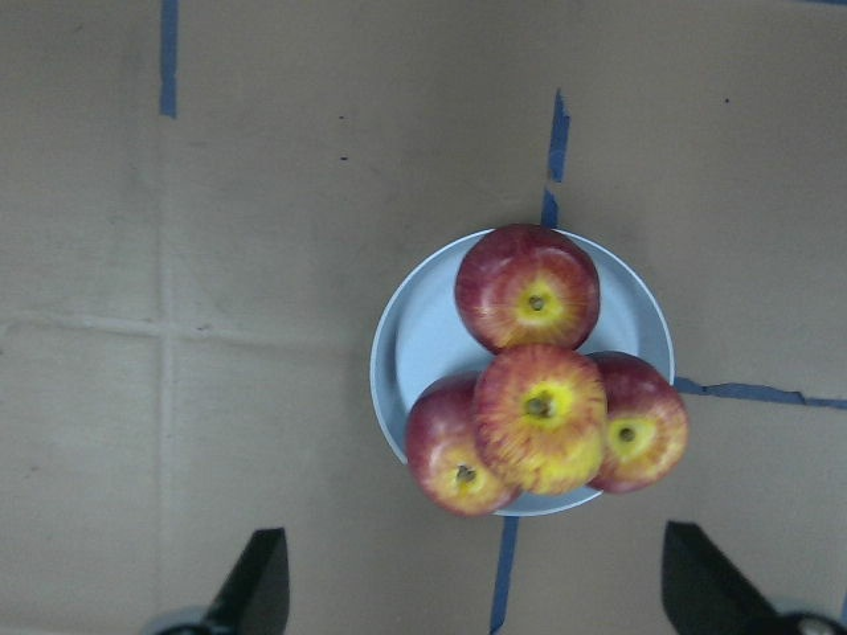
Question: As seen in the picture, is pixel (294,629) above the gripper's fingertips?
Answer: Nope.

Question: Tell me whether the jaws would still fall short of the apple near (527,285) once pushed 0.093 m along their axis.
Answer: Yep.

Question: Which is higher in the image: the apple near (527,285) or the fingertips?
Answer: The apple near (527,285).

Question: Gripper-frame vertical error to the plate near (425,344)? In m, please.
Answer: Up 0.021 m.

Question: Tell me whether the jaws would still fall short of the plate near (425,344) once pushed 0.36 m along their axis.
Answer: Nope.

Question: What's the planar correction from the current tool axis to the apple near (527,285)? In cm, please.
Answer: Right 3.8 cm, then up 6.1 cm.

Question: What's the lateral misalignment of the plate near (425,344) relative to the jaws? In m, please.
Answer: Left 0.014 m.

